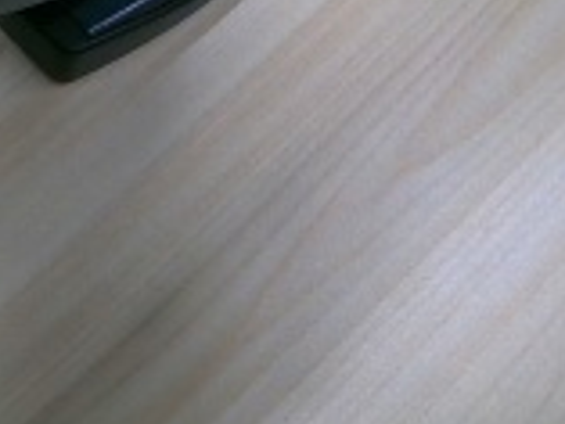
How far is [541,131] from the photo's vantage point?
191mm

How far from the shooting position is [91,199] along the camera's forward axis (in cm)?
16.0

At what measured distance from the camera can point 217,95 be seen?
17.1cm

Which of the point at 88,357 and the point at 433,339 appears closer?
the point at 88,357

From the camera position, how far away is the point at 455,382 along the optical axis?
0.175 metres

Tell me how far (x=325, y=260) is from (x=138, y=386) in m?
0.048

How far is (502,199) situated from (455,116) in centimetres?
2.2

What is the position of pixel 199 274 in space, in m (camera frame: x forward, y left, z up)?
(0.163, 0.018, -0.013)

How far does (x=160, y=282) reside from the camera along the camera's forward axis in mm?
161

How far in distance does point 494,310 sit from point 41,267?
0.099 metres

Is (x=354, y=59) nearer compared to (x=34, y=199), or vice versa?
(x=34, y=199)

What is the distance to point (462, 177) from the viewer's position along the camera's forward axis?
183 millimetres

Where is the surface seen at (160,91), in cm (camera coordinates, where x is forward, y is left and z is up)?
(16.8, 2.7, 2.6)

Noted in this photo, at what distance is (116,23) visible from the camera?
15.8 cm

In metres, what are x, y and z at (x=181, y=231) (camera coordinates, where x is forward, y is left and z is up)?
(0.164, 0.022, -0.004)

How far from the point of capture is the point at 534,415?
0.178 meters

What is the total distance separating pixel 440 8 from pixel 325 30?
0.030m

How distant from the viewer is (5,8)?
111 mm

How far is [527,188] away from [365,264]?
0.044 m

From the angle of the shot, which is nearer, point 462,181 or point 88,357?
point 88,357

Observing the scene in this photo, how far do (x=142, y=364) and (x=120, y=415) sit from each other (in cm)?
1.1
